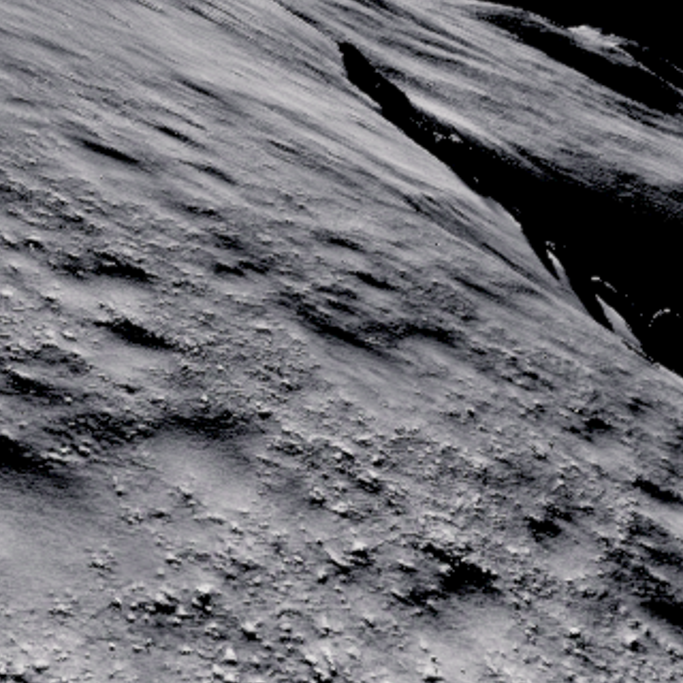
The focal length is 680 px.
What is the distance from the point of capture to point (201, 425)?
515 cm

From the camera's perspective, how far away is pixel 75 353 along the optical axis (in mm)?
5157

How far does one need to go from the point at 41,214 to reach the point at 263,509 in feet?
13.1

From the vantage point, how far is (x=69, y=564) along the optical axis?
365 centimetres

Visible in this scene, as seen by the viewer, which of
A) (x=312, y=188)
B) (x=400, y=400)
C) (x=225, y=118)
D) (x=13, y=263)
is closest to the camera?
(x=13, y=263)

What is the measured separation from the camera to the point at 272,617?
13.2 feet

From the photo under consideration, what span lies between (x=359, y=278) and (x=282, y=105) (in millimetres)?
7977

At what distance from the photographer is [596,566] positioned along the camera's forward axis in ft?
19.9

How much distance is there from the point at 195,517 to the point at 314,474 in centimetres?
120

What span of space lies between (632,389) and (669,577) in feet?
13.7

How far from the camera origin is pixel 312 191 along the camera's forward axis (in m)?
11.2

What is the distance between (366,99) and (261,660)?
21995mm

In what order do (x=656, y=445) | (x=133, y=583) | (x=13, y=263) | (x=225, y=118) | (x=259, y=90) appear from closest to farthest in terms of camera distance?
1. (x=133, y=583)
2. (x=13, y=263)
3. (x=656, y=445)
4. (x=225, y=118)
5. (x=259, y=90)

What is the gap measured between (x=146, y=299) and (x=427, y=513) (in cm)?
316

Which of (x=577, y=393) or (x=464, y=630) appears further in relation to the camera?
(x=577, y=393)

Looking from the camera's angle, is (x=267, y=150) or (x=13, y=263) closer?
(x=13, y=263)

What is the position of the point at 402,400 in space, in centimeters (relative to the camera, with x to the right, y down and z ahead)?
(58, 60, 691)

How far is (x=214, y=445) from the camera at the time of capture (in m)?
5.04

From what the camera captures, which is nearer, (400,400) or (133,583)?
(133,583)

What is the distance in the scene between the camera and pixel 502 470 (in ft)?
21.9

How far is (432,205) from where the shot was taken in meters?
14.4

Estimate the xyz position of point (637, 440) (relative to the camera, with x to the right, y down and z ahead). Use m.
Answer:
(3.55, 1.23, 8.74)

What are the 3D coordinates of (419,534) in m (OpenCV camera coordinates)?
(0.58, 1.50, 5.31)
